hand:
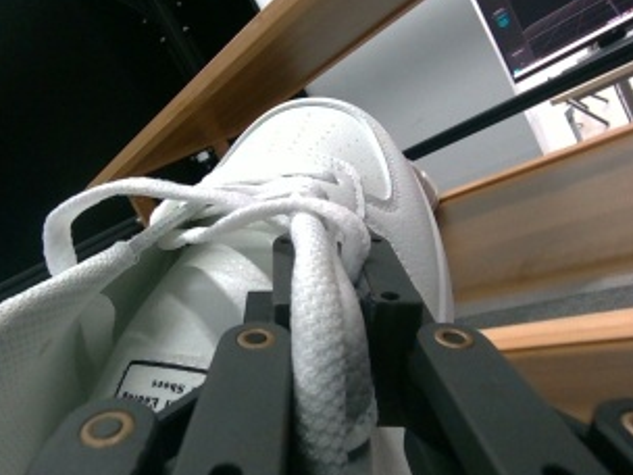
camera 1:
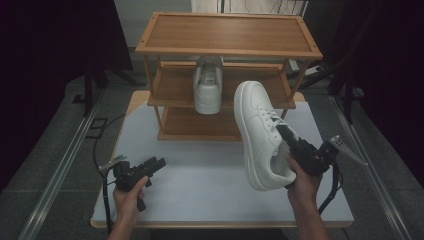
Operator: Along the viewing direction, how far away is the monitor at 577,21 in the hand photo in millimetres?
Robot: 1506 mm.
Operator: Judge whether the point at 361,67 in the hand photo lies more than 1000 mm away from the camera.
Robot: Yes.
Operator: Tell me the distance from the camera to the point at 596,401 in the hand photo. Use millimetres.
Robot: 382 mm.
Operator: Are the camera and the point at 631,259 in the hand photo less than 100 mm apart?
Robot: No.
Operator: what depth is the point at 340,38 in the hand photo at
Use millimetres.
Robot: 372 mm.
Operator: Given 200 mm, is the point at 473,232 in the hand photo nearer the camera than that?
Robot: No.
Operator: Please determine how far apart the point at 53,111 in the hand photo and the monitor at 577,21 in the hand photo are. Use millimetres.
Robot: 1662 mm.
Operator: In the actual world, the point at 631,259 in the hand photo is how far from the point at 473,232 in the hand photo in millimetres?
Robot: 129 mm.
